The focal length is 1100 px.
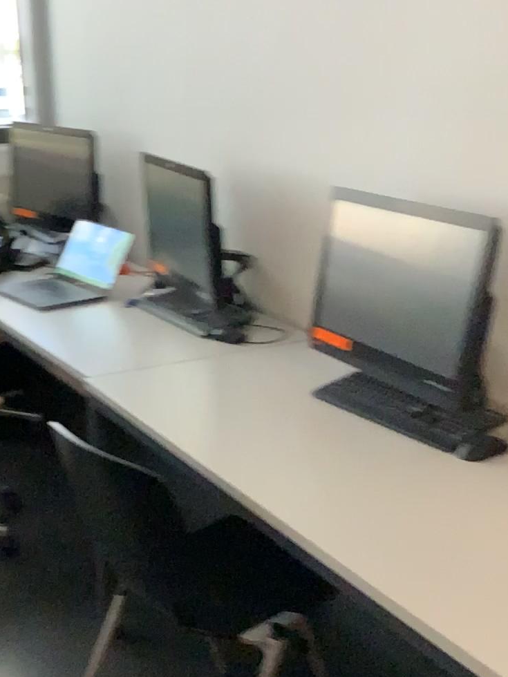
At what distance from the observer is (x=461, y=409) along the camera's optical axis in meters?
2.33

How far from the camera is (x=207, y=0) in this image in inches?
132

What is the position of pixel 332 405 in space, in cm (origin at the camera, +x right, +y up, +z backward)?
(18, -15, -253)

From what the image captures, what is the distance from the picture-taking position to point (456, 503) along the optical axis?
204 centimetres

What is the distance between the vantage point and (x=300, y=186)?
305 cm

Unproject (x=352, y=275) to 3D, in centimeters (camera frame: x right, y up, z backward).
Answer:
(22, 14, -252)

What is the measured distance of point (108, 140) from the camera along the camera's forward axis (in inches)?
162

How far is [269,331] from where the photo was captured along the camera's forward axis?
10.3 feet

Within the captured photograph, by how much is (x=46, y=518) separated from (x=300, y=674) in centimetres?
122

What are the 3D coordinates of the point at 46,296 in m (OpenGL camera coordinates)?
(-0.67, 0.14, -3.57)

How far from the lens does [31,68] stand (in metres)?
4.69

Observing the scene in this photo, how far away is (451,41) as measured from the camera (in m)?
2.46

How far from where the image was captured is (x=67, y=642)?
2889 mm

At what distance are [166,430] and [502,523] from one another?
77 cm
